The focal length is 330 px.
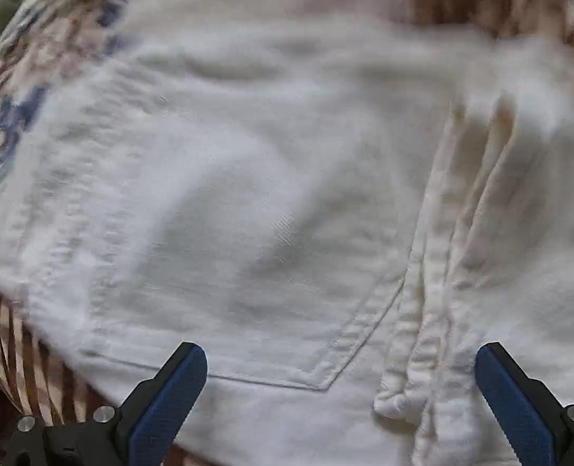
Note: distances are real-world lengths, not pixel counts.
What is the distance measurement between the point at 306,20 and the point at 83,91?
0.594 ft

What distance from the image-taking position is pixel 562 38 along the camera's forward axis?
0.128 metres

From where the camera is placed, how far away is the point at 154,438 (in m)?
0.071

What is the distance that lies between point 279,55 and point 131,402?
0.172 m

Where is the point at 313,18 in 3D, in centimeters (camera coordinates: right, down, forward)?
(1.1, -13.4, 17.0)

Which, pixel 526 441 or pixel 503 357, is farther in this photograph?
pixel 503 357

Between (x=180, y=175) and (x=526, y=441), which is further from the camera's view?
(x=180, y=175)

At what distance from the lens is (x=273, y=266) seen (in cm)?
13.2

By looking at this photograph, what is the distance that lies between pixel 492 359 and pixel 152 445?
4.21 inches

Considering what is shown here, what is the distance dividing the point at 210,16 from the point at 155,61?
0.162 ft

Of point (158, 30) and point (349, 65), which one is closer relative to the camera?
point (349, 65)

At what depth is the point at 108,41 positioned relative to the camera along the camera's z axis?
0.220 metres

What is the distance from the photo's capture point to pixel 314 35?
16.3cm

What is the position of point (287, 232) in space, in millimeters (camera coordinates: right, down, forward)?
(0, 0, 131)

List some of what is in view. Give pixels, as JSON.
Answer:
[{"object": "back pocket", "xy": [259, 313]}]

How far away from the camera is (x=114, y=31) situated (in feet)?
0.726

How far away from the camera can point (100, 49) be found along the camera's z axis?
22.1 centimetres

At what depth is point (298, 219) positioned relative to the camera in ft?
0.431
